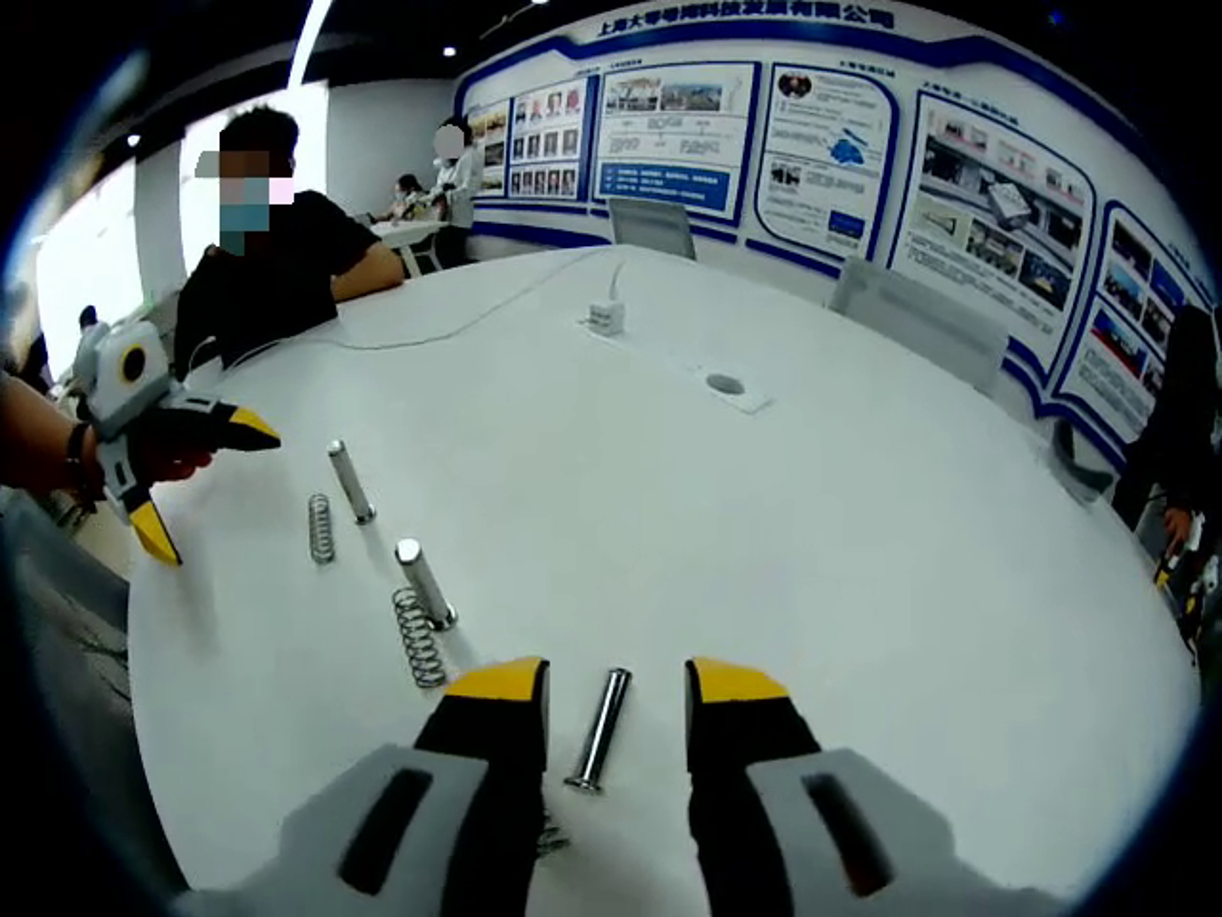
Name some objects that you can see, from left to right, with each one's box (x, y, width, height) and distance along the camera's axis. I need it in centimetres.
metal spring: [307, 493, 29, 71]; 19.7 cm
metal pin: [328, 439, 48, 86]; 21.6 cm
metal spring: [391, 586, 56, 102]; 15.9 cm
metal pin: [395, 539, 61, 91]; 14.2 cm
metal pin: [565, 669, 67, 124]; 12.3 cm
white power adapter: [588, 298, 36, 40]; 44.1 cm
gray chair: [609, 197, 86, 63]; 141.1 cm
gray chair: [829, 258, 179, 139]; 59.8 cm

